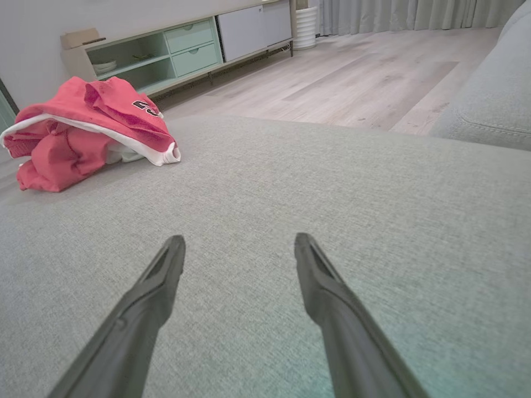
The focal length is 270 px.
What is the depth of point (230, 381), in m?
0.120
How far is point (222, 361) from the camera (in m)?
0.127
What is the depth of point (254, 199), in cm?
22.0
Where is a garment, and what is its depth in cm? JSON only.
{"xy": [95, 127], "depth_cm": 29.7}
